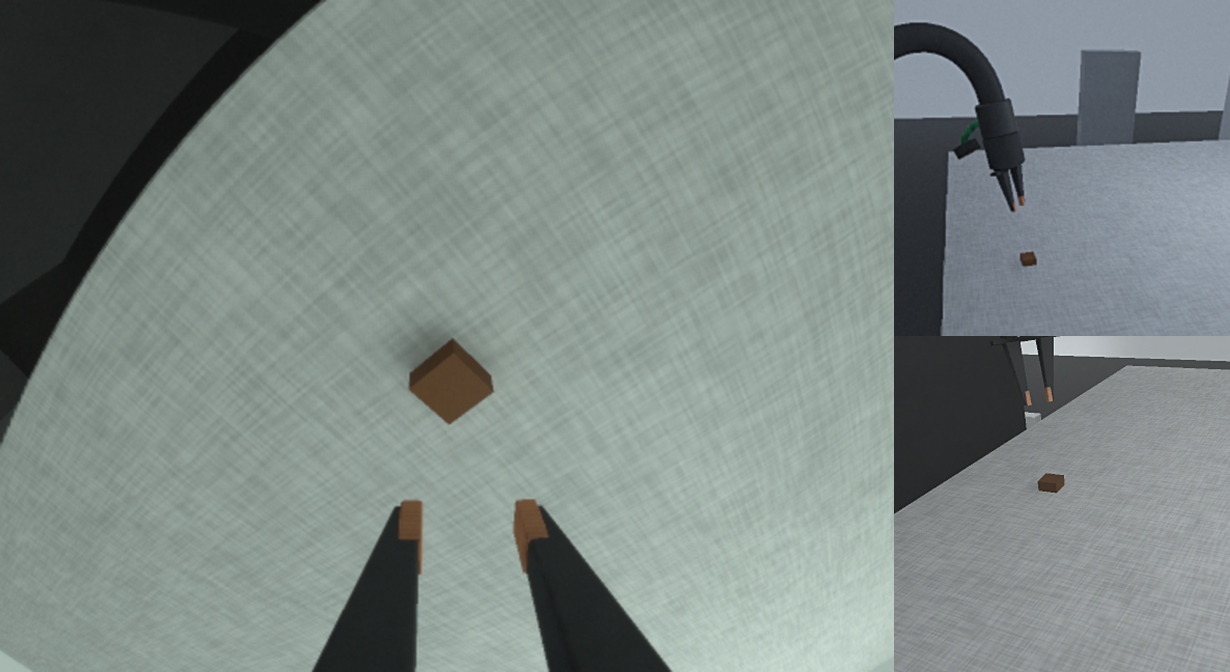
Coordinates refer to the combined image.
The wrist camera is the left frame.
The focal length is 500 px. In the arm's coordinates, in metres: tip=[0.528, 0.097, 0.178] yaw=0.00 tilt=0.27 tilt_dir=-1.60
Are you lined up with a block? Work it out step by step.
Block: pixel (450, 382)
Spot straight below the gripper: (455, 328)
Gap right in the image ≈ -0.003 m
Gap up in the image ≈ -0.020 m
Image right, in the arm's axes = (cos(yaw), sin(yaw)) = (cos(0.00), sin(0.00)) = (1.000, 0.000)
Image up, in the arm's axes = (-sin(yaw), cos(yaw)) = (0.000, 1.000)
Move = gap right × image right + gap up × image up = -0.003 × (1.000, 0.000) + (-0.020) × (0.000, 1.000) = (-0.003, -0.020) m
Goal = tip + move = (0.528, 0.097) + (-0.003, -0.020) = (0.525, 0.077) m
Distance to move = √((-0.003)² + (-0.020)²) = 0.02022 m
Lined up (within 0.02 m)? 0.02022 ≥ 0.02, so no
